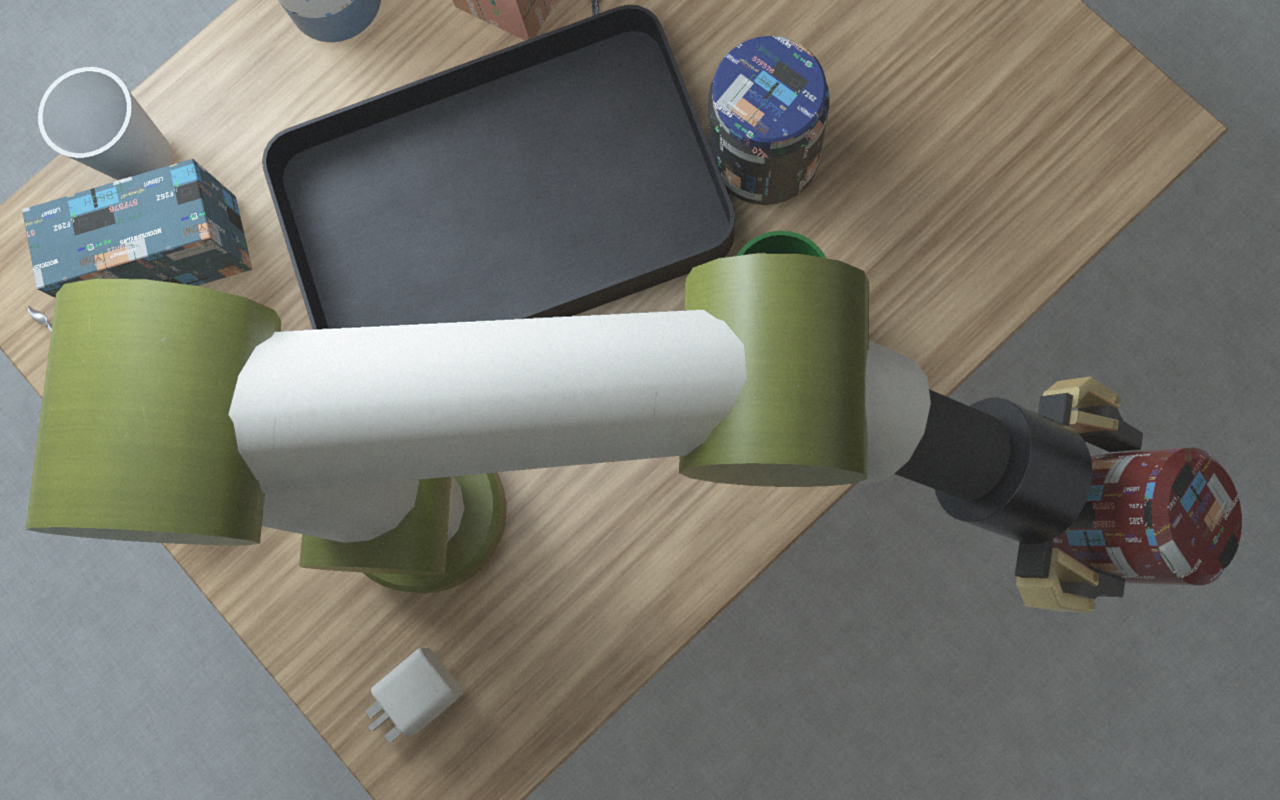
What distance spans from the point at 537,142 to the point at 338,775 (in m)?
0.889

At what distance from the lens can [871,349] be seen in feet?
1.980

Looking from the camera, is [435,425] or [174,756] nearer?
[435,425]

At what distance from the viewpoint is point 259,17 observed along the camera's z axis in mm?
989

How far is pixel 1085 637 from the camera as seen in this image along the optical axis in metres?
1.451

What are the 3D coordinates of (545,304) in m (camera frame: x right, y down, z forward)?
(-0.071, -0.071, 0.924)

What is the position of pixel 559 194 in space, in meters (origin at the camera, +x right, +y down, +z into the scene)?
(-0.061, -0.156, 0.939)

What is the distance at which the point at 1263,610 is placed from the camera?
4.732ft

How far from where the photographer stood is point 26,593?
1.556 m

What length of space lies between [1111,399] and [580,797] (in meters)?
0.949

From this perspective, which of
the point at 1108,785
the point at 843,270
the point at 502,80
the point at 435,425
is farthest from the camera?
the point at 1108,785

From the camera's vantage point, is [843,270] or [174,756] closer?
[843,270]

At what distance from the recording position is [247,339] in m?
0.504

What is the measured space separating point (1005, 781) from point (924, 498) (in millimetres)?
338

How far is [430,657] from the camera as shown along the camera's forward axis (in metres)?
0.862

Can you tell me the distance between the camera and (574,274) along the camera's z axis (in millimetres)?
927

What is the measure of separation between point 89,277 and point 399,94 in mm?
259

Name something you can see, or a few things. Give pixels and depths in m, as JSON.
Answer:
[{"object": "box", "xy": [140, 231], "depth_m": 0.876}]
